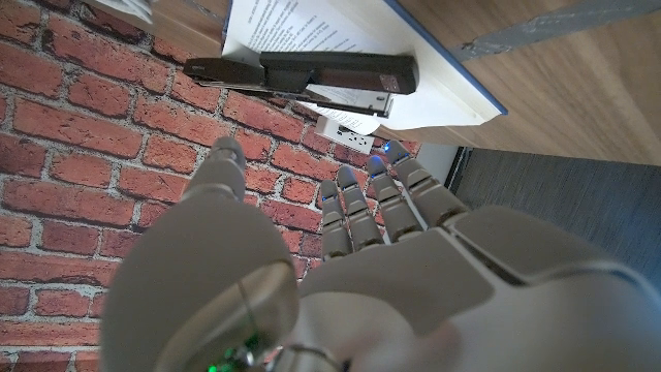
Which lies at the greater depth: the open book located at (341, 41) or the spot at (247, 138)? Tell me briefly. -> The spot at (247, 138), I'd say.
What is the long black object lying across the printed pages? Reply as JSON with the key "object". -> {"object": "stapler"}
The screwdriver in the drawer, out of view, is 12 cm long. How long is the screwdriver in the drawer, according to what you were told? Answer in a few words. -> 12 cm
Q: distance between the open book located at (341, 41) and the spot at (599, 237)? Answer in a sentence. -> The distance is about 1469 millimeters.
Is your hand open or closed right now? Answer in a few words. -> It is open.
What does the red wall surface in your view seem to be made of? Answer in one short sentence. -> It seems to be made of bricks with pale mortar between them.
